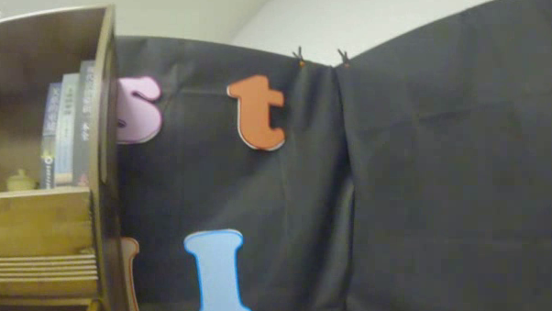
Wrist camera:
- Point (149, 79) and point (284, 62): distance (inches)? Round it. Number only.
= 19
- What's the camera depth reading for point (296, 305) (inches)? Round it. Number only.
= 30
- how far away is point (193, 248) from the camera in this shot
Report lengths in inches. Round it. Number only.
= 26
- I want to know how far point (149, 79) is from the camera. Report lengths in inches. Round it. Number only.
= 31
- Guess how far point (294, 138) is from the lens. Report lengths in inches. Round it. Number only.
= 37
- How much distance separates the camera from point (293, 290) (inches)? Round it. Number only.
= 30
